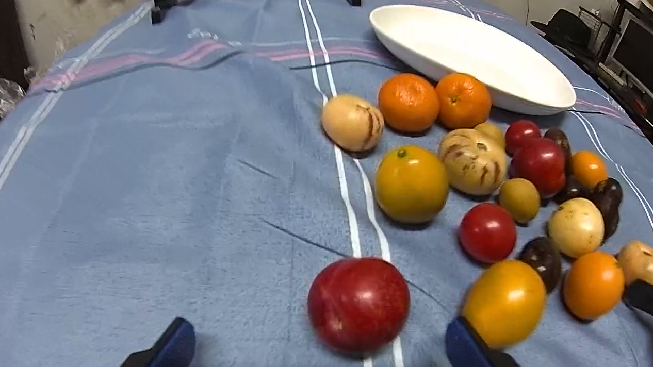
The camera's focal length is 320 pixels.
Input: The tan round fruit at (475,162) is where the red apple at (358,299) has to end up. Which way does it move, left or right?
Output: right
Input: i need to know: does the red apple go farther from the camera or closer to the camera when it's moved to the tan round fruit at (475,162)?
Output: farther
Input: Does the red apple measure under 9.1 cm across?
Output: yes
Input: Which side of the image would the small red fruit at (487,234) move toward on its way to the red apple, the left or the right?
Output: left
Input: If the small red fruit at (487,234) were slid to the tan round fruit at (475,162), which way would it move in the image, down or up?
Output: up
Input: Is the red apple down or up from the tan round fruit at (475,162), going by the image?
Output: down
